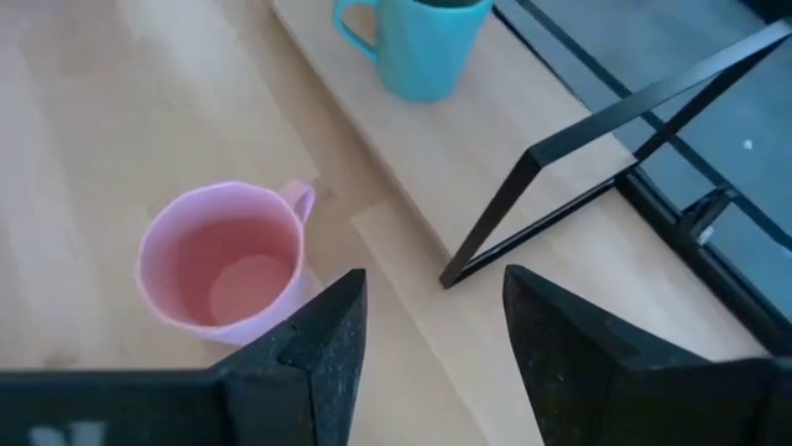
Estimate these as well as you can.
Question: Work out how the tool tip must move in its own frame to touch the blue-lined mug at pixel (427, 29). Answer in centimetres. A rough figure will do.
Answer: Shift 1 cm right, 9 cm up and 22 cm forward.

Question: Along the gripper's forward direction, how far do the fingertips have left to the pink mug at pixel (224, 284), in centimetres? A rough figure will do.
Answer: About 17 cm.

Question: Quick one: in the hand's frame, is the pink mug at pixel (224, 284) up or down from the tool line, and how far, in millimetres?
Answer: The TCP, moving up or down in the gripper's frame to center on the pink mug at pixel (224, 284), needs to go 94 mm down.

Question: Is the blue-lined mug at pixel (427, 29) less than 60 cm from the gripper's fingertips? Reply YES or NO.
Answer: YES.

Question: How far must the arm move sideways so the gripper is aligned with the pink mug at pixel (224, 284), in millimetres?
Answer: Around 142 mm left.

